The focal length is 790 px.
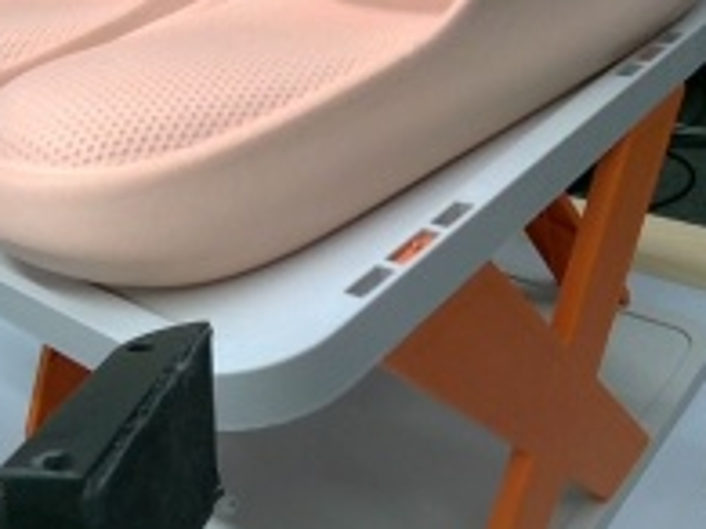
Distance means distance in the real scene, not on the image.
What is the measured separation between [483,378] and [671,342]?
0.709 feet

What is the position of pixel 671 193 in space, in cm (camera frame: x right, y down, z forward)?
(72.3, -15.9, 176.3)

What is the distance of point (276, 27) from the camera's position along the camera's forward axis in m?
0.190

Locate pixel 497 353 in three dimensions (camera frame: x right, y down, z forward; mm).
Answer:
(34, 21, 182)

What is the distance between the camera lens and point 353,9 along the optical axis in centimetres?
21.0

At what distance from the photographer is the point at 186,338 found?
0.314 ft

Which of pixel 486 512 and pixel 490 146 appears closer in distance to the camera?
pixel 490 146

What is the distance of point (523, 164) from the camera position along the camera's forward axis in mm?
171

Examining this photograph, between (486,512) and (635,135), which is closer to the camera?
(635,135)

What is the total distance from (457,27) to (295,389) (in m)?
0.089

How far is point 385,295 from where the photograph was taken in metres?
0.141

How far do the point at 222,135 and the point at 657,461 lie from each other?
247 millimetres

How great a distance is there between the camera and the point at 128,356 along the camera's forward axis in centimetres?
9.3

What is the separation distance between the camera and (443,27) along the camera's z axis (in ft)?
0.558

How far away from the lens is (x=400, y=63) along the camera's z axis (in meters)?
0.164

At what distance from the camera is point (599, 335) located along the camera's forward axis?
22.8cm

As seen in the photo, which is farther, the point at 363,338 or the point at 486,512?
the point at 486,512

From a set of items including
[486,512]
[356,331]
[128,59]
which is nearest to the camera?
[356,331]

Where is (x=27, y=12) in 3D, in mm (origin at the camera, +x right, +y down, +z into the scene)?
(-96, -74, 242)

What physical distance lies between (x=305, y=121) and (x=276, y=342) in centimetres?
4.6

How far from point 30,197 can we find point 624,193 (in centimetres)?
15.0

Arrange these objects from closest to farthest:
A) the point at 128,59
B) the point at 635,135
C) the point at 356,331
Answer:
the point at 356,331 → the point at 128,59 → the point at 635,135

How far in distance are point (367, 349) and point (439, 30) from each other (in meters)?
0.073
